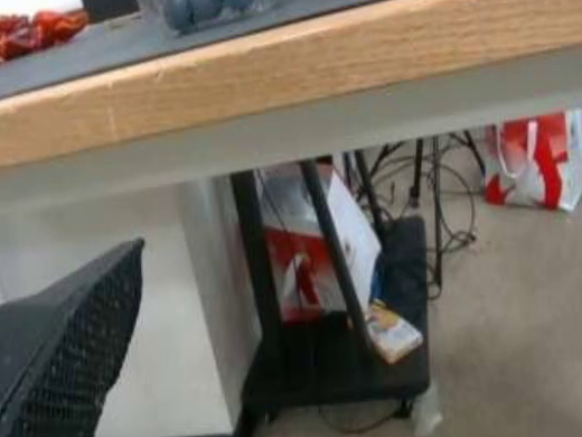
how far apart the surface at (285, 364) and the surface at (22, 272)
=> ~58.9 cm
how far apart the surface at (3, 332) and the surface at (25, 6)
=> ~99.0 cm
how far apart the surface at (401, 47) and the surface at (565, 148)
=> ~157.7 cm
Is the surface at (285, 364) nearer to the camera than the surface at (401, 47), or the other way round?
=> The surface at (401, 47)
